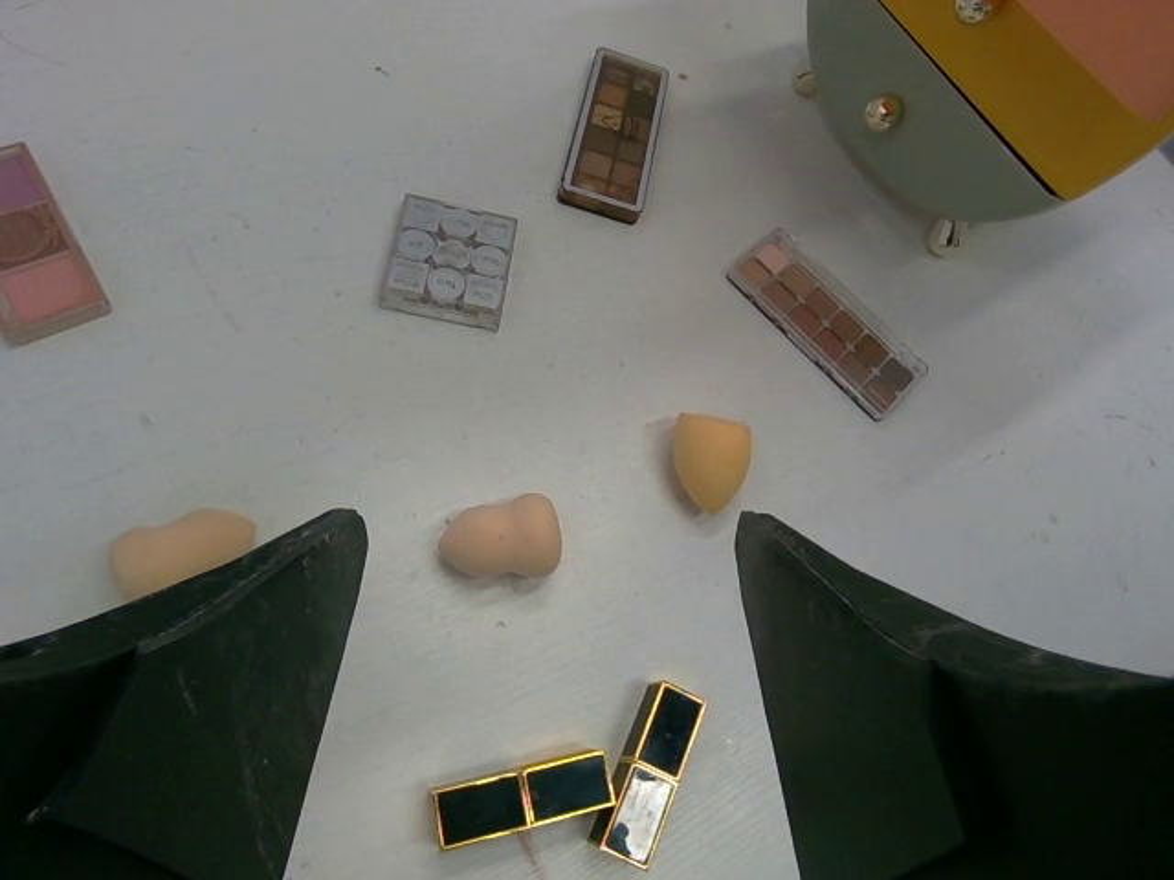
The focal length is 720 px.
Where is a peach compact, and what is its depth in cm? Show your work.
Position in the image: (776, 275)
Endpoints: (750, 249), (903, 396)
Size in the image = √((903 - 750)² + (396 - 249)²) = 212 px
Real size ≈ 13.0 cm
Depth = focal length × real size / size in the image = 720 × 13.0 / 212 = 44.2 cm
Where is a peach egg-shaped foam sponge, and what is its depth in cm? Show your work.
Position in the image: (710, 448)
Endpoints: (712, 417), (712, 512)
Size in the image = 512 - 417 = 95 px
Real size ≈ 4.8 cm
Depth = focal length × real size / size in the image = 720 × 4.8 / 95 = 36.4 cm
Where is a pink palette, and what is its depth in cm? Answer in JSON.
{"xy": [50, 292], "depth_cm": 34.3}
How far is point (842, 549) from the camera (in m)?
0.392
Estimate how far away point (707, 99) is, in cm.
49.8
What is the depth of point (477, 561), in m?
0.324
